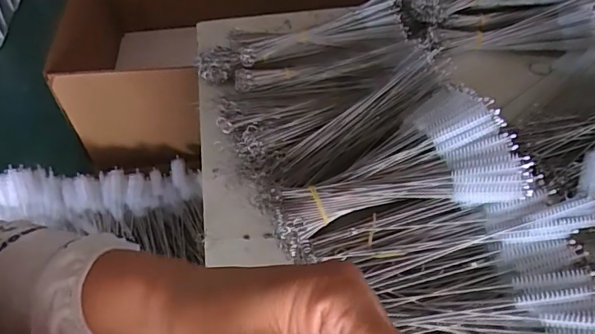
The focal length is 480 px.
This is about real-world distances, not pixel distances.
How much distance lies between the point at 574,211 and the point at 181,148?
63.7 cm

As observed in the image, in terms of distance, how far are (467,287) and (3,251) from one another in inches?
12.58

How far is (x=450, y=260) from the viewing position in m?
0.375

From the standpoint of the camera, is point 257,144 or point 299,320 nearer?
point 299,320

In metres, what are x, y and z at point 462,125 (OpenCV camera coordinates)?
(0.134, -0.034, 0.387)

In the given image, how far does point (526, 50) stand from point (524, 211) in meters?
0.259

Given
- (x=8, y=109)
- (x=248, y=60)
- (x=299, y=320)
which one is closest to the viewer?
(x=299, y=320)

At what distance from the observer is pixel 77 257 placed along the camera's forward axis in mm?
254

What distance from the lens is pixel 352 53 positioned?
0.540 meters

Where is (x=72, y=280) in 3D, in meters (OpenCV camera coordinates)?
(-0.116, 0.059, 0.247)

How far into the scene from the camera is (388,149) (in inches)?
16.39

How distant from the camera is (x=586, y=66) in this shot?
0.518 meters

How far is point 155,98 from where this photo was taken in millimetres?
753

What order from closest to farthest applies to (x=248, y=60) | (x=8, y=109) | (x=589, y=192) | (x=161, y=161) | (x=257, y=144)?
(x=589, y=192) < (x=257, y=144) < (x=248, y=60) < (x=161, y=161) < (x=8, y=109)

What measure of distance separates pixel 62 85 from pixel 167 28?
45.2 centimetres

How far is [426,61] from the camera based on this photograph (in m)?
0.471

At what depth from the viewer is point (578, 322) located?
12.71 inches

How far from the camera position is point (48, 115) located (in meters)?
1.768

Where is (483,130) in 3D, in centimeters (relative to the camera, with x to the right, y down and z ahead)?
(15.0, -2.9, 38.5)

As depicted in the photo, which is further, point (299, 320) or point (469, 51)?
point (469, 51)

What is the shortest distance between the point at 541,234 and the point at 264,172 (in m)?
0.236

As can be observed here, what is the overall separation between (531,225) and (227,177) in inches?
10.64

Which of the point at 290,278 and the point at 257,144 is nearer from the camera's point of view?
the point at 290,278
